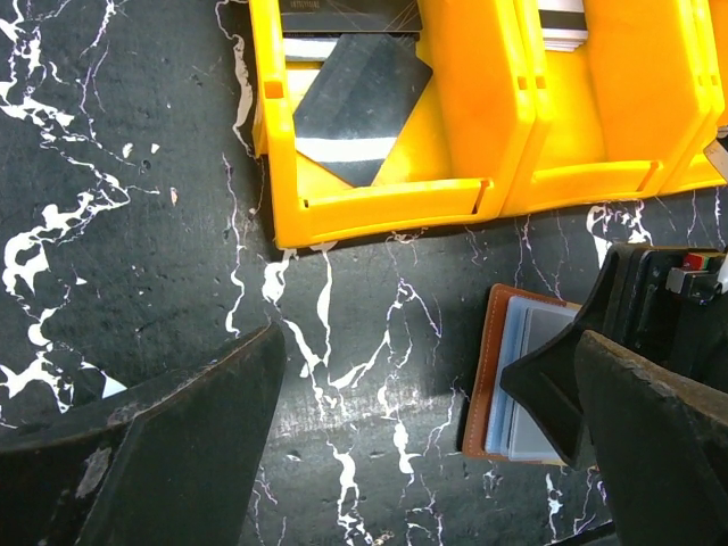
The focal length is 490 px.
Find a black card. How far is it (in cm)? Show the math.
Location: (360, 92)
Opposite edges: (317, 76), (404, 125)
Apparent span = √((404 − 317)² + (125 − 76)²) = 100 px
Actual span ≈ 5.4 cm
Depth = focal length × actual span ÷ apparent span = 490 × 5.4 ÷ 100 = 26.5 cm
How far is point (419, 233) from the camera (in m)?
0.288
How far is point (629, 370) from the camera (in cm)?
10.8
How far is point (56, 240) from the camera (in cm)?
21.9
